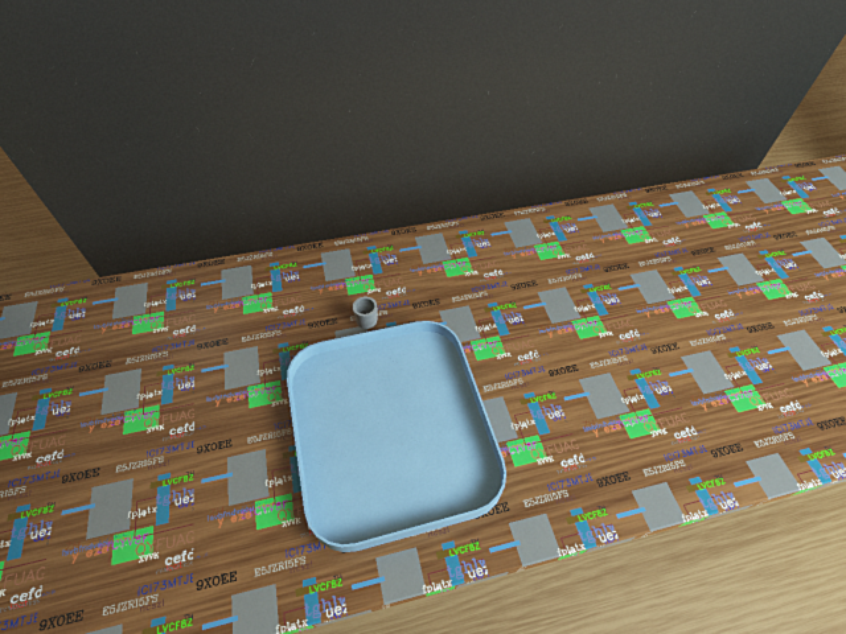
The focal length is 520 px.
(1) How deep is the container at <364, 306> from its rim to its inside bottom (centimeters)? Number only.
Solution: 3
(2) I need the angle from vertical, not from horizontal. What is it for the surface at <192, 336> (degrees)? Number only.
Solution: 90
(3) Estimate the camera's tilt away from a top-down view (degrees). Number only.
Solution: 36
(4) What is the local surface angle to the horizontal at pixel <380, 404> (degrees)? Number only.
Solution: 0
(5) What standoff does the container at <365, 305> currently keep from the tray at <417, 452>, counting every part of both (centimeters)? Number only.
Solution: 2
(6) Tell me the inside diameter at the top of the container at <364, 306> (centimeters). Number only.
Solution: 3
